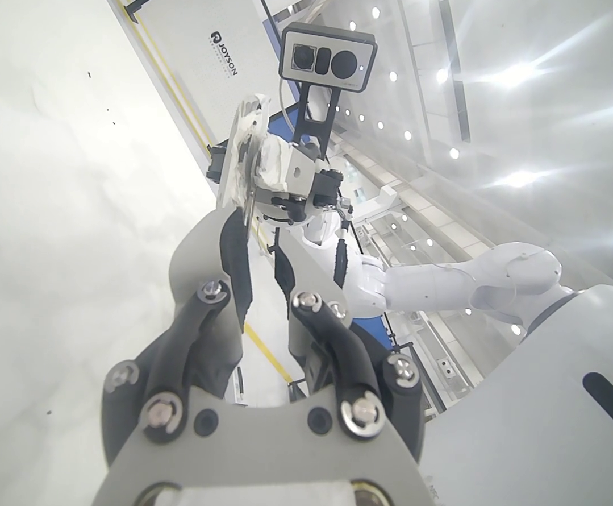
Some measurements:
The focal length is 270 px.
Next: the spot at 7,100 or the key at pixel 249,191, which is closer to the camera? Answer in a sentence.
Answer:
In the depth comparison of the spot at 7,100 and the key at pixel 249,191, the closer one is the key at pixel 249,191.
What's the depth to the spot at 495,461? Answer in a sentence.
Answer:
Looking through the camera, the spot at 495,461 is about 33.9 cm away.
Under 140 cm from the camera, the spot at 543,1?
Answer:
No
